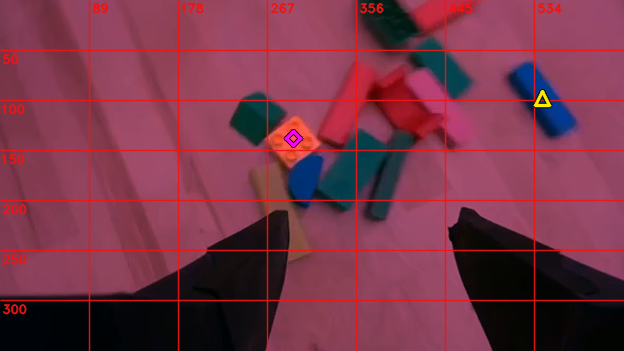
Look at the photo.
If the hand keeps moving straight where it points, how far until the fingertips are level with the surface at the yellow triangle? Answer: Around 223 mm forward.
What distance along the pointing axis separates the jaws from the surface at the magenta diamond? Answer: Estimated 164 mm.
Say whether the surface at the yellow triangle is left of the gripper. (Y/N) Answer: N
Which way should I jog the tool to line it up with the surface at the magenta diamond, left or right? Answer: Hmm, left.
